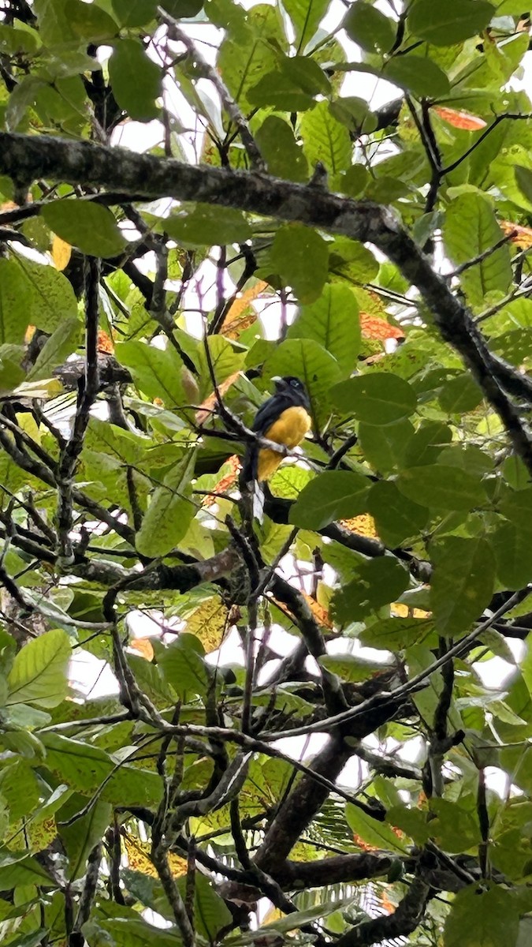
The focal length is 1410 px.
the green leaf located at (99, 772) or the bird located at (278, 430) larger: bird
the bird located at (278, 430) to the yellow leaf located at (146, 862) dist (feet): 2.7
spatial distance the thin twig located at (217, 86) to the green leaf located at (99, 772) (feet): 3.1
